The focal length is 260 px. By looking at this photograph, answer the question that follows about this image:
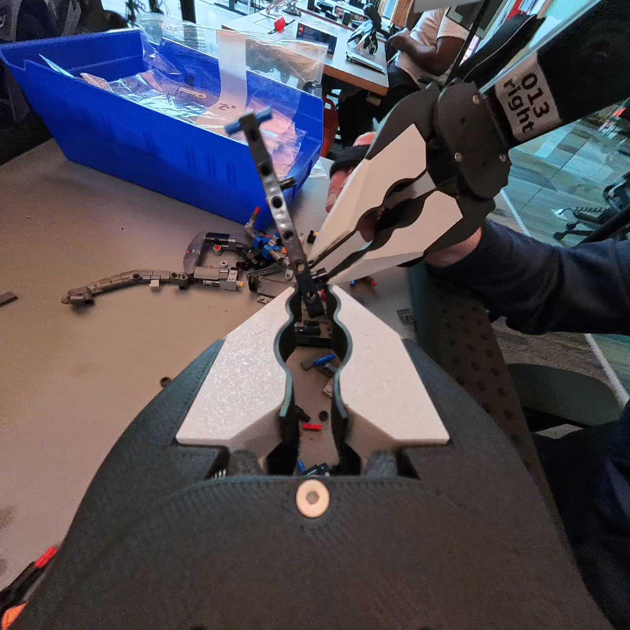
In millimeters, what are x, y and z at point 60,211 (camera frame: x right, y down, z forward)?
(-275, -112, 285)

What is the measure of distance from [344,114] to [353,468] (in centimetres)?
192.7

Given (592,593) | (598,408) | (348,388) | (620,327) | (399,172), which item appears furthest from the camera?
(598,408)

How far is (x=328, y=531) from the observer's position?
4.5 cm

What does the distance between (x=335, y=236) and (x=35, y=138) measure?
44.9 cm

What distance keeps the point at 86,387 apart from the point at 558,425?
0.656 meters

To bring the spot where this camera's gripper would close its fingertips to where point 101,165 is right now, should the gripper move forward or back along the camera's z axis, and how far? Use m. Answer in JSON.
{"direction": "forward", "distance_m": 0.176}

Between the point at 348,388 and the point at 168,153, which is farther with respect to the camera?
the point at 168,153

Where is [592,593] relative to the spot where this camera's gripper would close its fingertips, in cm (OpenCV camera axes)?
(23.0, 24.6, 6.8)

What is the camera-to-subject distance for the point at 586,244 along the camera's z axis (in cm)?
34.6

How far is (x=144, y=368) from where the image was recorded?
0.699ft

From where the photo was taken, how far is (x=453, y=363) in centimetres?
26.3

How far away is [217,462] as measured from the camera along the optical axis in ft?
0.194

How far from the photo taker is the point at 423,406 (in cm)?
7.1

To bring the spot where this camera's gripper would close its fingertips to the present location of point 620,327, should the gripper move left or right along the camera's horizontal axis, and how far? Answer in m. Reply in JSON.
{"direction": "right", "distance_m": 0.386}

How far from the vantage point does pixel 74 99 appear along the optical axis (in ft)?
0.868

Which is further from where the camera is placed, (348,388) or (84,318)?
(84,318)

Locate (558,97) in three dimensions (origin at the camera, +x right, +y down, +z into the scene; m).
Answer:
(0.129, -0.115, 0.140)

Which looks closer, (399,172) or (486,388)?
(399,172)

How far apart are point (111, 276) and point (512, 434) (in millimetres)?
397

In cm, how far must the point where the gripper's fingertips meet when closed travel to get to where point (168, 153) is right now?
26.0

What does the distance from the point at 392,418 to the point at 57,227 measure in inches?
14.53

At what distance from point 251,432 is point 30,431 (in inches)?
8.23

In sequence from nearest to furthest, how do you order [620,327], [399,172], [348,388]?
[348,388]
[399,172]
[620,327]

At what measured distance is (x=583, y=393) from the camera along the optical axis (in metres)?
0.427

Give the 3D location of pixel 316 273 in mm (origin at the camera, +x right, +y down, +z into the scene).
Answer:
(1, -23, 145)

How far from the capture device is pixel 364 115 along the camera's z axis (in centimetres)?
154.8
